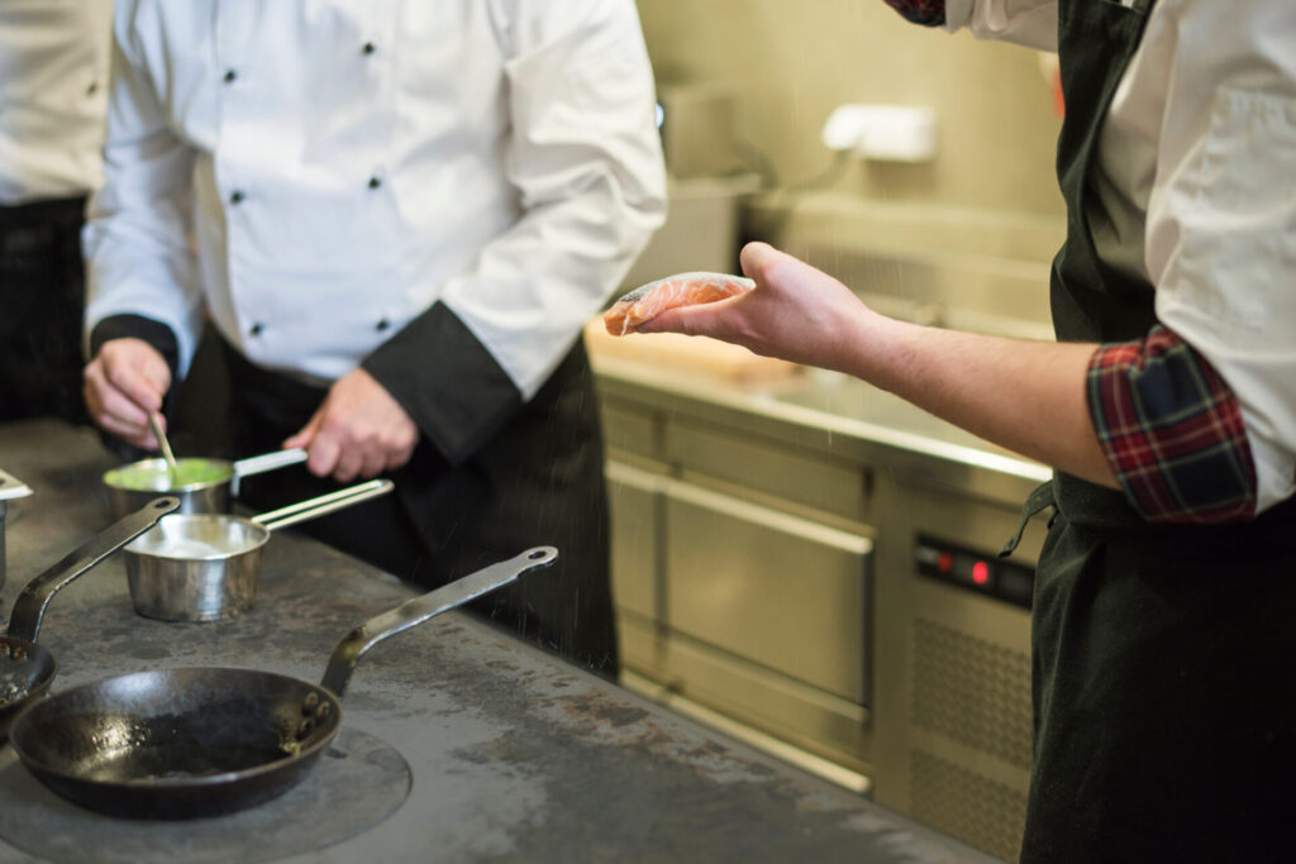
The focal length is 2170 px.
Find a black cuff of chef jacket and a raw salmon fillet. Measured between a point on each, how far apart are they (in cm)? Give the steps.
Black cuff of chef jacket: at (446, 382), depth ≈ 213.5 cm
Raw salmon fillet: at (670, 299), depth ≈ 162.4 cm
Gap in the image plane ≈ 22.2 cm
Depth gap = 213.5 - 162.4 = 51.1 cm
Total distance = sqrt(gap in the image plane^2 + depth gap^2) = sqrt(22.2^2 + 51.1^2) = 55.7 cm
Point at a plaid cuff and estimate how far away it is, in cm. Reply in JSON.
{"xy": [1171, 432], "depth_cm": 145.8}
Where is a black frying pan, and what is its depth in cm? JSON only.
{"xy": [211, 721], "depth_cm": 149.9}
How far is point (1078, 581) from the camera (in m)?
1.684
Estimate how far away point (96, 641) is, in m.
1.674
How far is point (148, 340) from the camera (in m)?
2.261
